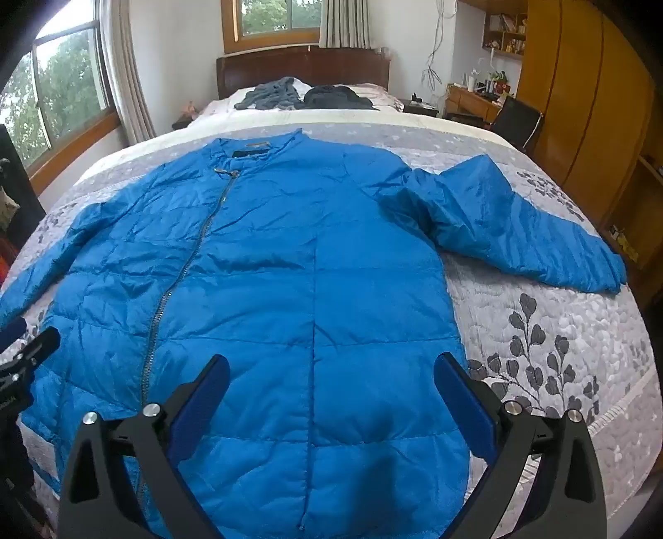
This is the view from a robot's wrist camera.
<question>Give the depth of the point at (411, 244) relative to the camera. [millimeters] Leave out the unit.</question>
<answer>220</answer>
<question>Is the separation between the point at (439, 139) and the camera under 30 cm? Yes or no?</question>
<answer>No</answer>
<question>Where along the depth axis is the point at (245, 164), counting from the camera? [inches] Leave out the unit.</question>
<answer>13.3</answer>
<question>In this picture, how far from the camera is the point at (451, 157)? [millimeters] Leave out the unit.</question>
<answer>398</answer>
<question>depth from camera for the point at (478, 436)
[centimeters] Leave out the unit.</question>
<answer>6.3</answer>
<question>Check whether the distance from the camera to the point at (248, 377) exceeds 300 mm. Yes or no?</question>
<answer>No</answer>
